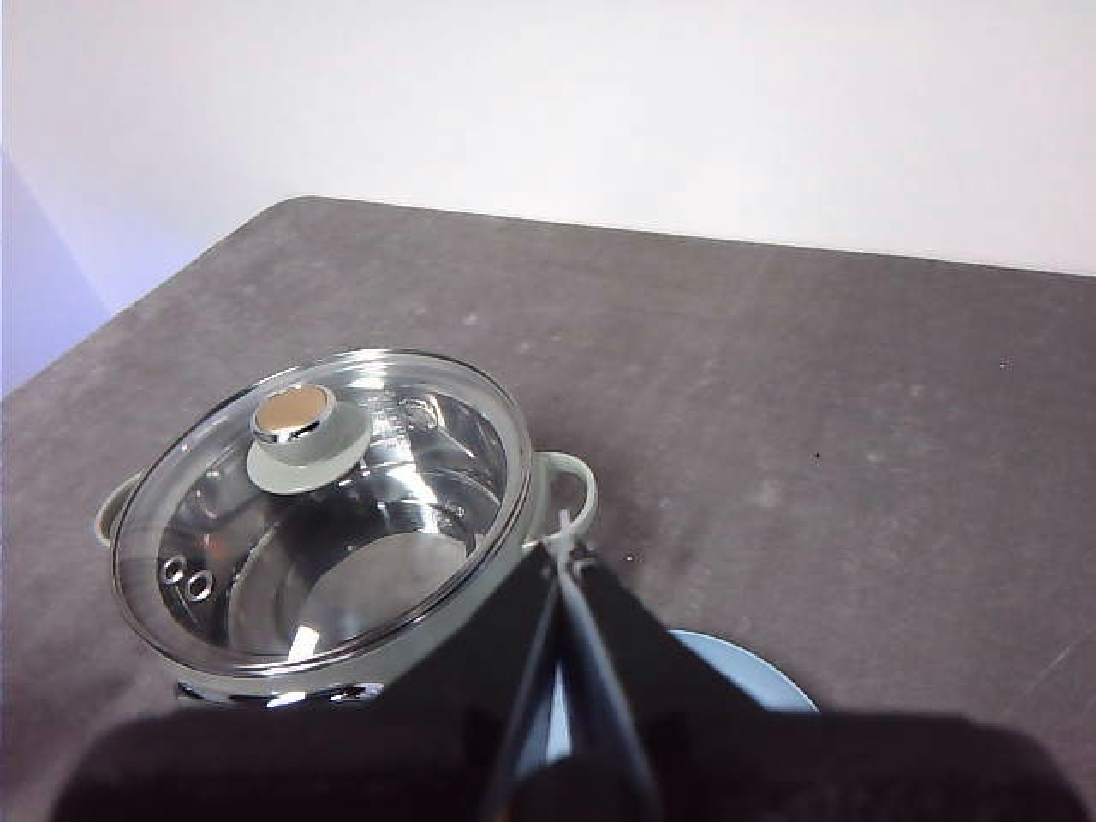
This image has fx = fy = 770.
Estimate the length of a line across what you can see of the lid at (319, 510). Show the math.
Real size: about 23.4 cm
Edge pixels: (139, 631), (502, 389)
Size in the image = sqrt((502 - 139)^2 + (631 - 389)^2) = 436 px
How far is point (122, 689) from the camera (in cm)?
52.3
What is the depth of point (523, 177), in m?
0.903
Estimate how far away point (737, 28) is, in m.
0.691
